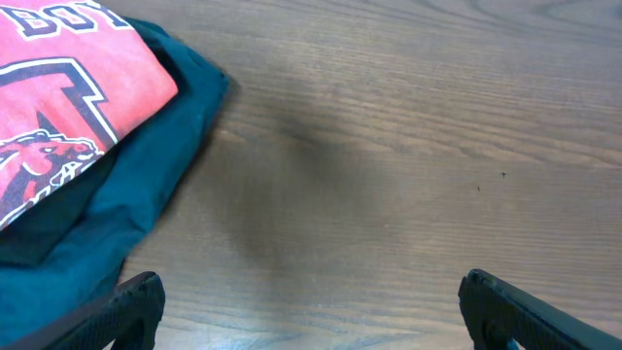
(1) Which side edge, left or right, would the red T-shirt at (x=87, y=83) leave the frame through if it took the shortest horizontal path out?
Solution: left
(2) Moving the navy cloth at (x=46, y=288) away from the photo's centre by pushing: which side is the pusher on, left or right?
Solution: right
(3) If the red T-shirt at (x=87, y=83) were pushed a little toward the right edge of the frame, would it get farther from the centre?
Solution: no
